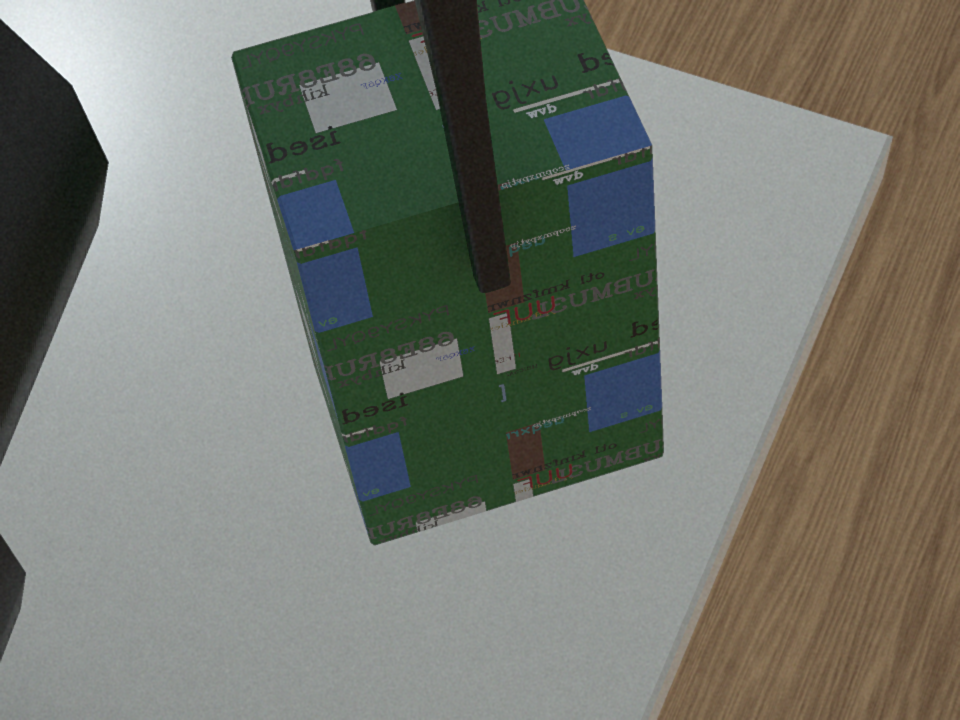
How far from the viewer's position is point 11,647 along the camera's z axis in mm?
742

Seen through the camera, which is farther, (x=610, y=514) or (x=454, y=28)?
(x=610, y=514)

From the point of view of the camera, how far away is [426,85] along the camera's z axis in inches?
18.41

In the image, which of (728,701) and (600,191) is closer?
(600,191)

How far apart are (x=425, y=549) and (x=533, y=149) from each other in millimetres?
335

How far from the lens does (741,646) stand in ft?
5.730

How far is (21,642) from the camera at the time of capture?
743 millimetres

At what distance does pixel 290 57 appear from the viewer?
18.75 inches

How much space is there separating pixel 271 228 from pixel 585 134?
416 mm

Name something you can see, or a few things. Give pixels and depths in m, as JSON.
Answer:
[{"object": "box", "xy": [404, 285], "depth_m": 0.464}]

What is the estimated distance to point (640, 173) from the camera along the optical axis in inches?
18.03

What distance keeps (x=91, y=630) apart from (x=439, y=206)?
0.349 m

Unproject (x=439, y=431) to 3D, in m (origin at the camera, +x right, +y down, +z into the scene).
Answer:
(-0.010, 0.017, 0.512)

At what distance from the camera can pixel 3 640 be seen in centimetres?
58.0

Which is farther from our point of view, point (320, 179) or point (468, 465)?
point (468, 465)

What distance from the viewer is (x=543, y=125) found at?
1.502 feet

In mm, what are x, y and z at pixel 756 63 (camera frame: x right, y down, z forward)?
(278, -298, 2146)

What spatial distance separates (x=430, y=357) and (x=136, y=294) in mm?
370
